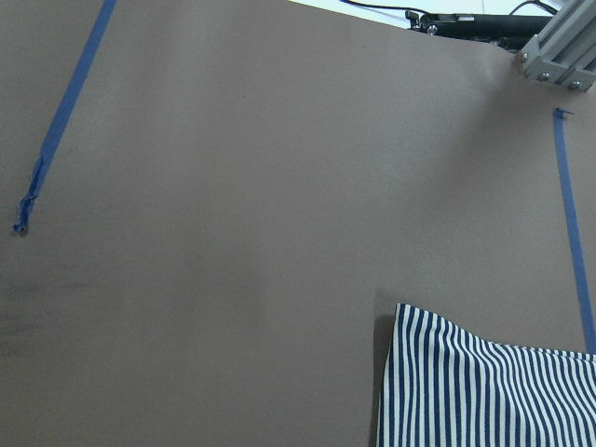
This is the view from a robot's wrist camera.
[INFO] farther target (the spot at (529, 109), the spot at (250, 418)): The spot at (529, 109).
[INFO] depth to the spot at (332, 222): 31.3 centimetres.
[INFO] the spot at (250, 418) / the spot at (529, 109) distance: 34.9 centimetres.
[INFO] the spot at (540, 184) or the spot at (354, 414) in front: The spot at (354, 414).
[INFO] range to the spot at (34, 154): 29.3 centimetres.
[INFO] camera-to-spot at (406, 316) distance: 29.1 centimetres.
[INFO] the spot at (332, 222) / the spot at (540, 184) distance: 18.4 centimetres.
